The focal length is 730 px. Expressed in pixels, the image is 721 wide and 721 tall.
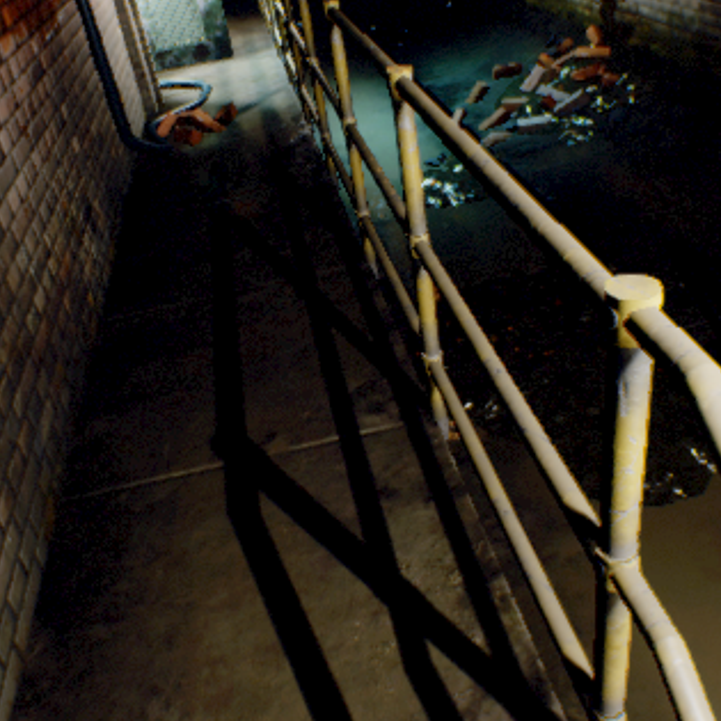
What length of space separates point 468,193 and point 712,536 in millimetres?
3812

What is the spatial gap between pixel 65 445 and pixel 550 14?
780cm

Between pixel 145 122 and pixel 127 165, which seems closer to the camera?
pixel 127 165

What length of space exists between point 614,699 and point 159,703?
1.15 meters

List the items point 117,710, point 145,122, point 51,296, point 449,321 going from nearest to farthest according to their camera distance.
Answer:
1. point 117,710
2. point 51,296
3. point 449,321
4. point 145,122

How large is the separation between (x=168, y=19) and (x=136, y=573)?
7.09 meters

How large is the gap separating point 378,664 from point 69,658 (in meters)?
0.89

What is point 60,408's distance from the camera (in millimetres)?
2799

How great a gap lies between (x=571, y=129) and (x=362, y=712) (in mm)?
5925

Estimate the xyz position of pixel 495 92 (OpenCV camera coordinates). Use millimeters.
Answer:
(1472, -2999, 8110)

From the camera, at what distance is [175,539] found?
2400mm

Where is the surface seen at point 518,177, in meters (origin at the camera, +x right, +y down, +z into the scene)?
(1.35, -1.62, 6.43)

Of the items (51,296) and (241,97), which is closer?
(51,296)

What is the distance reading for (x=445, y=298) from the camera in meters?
1.99

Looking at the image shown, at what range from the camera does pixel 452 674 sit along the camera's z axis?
193 centimetres

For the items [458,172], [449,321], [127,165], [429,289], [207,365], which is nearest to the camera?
[429,289]

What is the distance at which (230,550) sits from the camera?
2335 millimetres

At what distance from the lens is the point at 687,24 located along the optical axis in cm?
602

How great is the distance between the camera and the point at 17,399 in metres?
2.39

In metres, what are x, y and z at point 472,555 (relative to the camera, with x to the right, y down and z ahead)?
(0.32, 0.56, 2.21)

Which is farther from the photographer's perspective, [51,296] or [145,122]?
[145,122]

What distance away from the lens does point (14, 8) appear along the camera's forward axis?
3131 mm

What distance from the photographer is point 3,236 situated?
2.53m
